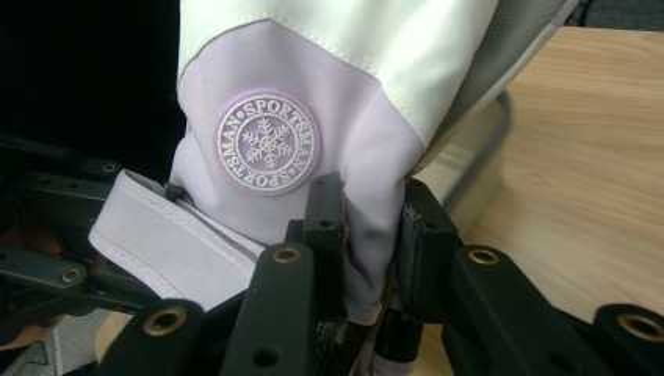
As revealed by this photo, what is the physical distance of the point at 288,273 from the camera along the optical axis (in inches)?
2.34

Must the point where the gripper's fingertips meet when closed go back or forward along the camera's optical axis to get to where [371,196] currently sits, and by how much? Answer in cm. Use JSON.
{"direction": "back", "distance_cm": 3.2}

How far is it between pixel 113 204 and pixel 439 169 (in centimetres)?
27.7

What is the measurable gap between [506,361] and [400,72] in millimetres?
59

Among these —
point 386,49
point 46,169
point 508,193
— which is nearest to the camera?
point 386,49

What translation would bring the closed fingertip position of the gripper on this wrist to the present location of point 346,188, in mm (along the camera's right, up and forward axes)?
(-5, 6, -27)

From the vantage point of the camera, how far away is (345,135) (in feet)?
0.28

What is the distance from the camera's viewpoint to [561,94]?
321 mm

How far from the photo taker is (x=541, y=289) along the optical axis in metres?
0.24

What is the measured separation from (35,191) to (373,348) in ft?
0.48

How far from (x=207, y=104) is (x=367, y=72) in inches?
1.64

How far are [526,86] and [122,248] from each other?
37.3cm

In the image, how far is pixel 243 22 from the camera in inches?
3.31

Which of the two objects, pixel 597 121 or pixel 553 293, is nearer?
pixel 553 293

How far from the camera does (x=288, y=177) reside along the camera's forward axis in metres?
0.09

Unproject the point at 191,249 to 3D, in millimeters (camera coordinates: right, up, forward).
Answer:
(-39, -18, 96)

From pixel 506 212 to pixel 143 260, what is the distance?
0.27 meters

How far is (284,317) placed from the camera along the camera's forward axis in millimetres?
49

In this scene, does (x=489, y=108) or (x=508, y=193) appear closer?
(x=489, y=108)

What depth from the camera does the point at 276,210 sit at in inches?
3.66

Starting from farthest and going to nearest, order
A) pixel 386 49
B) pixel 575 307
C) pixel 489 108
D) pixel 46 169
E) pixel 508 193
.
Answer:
1. pixel 508 193
2. pixel 489 108
3. pixel 575 307
4. pixel 46 169
5. pixel 386 49

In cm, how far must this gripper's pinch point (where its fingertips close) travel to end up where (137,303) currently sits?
8.9

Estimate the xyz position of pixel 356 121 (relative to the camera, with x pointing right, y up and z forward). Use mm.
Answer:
(6, 16, 85)

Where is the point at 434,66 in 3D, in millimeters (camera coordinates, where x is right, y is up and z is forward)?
(23, 27, 74)

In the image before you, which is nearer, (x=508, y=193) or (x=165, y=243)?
(x=165, y=243)

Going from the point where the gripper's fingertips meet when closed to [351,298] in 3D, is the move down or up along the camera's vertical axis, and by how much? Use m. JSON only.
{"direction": "down", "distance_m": 0.022}

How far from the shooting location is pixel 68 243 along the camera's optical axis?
153mm
